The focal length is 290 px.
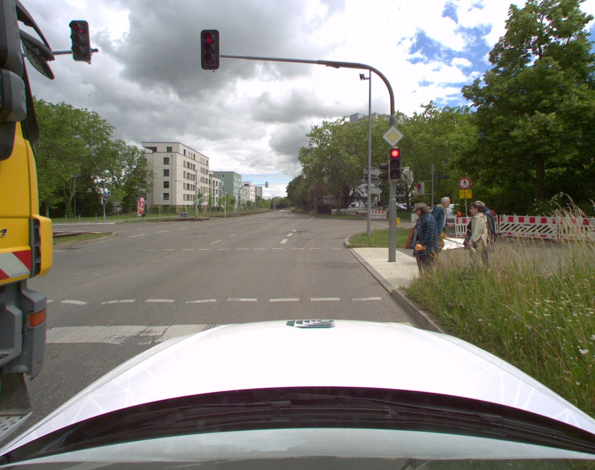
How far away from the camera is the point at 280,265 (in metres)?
8.07

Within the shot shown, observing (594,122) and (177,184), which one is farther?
(177,184)

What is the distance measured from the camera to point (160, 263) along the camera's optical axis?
8.74 metres

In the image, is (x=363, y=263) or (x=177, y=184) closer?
(x=363, y=263)

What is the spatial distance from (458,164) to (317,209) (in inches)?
1417

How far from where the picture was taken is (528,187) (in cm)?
1769

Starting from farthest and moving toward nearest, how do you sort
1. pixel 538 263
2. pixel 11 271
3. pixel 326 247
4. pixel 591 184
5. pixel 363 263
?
pixel 591 184 → pixel 326 247 → pixel 363 263 → pixel 538 263 → pixel 11 271

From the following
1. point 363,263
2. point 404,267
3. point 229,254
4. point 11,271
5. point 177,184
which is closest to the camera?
point 11,271

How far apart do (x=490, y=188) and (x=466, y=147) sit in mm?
5536

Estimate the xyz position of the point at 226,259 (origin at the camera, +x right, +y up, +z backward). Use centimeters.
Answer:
(-214, -71, -908)

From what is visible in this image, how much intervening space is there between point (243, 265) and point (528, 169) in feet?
52.6

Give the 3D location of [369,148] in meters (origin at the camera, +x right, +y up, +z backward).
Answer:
(3.44, 4.09, -13.71)

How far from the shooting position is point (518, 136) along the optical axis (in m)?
11.8

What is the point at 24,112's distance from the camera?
1.57 meters

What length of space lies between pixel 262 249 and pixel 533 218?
1211 centimetres

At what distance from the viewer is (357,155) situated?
42363 mm

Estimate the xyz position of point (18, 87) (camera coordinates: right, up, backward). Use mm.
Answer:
(-1321, 688, -1371)

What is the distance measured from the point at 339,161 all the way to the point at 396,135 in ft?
114

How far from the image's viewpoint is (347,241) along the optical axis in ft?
39.8

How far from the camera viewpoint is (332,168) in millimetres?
44916

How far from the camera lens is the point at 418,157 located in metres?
32.9

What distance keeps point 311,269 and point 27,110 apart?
6481 millimetres

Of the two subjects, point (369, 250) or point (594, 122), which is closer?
point (369, 250)
